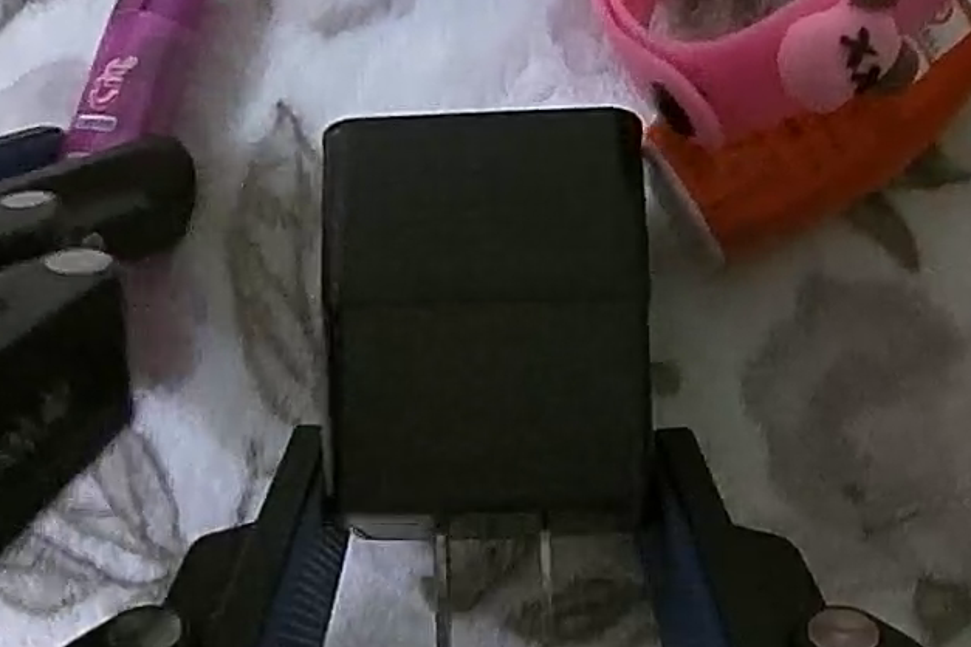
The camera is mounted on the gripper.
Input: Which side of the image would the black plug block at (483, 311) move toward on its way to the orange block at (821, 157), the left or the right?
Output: Right
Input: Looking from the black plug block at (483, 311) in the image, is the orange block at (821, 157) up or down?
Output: Up
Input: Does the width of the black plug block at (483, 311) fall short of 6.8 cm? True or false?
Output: True
